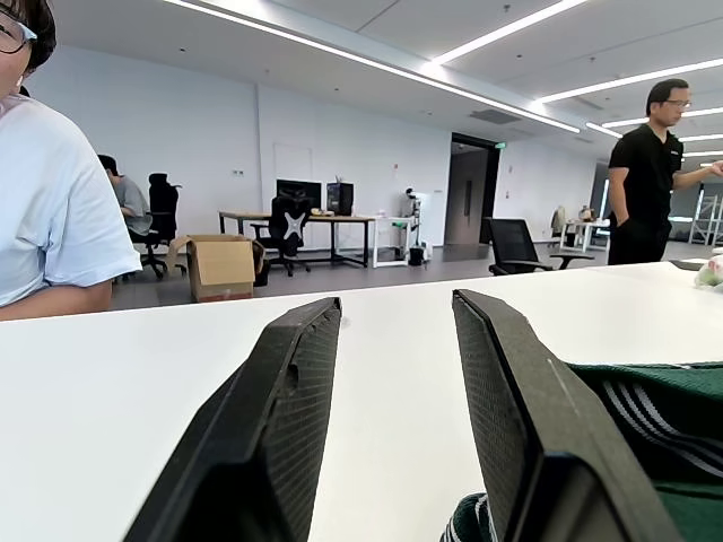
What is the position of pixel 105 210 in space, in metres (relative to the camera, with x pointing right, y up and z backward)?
(-0.559, 0.164, -0.704)

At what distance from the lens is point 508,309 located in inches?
3.06

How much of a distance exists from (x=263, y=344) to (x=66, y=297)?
84.2cm

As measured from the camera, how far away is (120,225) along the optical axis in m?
0.73

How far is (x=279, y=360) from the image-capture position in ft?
0.21

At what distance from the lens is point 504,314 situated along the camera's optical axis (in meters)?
0.07

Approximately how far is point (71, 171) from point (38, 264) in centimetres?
19.1

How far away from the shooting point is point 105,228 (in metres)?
0.70

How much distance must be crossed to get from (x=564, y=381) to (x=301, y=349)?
0.05m

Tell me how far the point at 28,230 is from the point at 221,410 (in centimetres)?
82.6

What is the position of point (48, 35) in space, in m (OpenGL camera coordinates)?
(-0.674, 0.521, -0.677)

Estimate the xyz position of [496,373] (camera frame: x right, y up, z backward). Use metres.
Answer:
(0.022, -0.016, -0.065)

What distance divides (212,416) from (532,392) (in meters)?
0.06

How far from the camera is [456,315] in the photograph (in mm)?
94

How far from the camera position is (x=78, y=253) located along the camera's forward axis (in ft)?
2.22

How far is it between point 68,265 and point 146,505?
2.786 feet

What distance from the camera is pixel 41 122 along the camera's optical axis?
63.0cm

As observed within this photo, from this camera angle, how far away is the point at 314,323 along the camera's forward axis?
7.8 cm
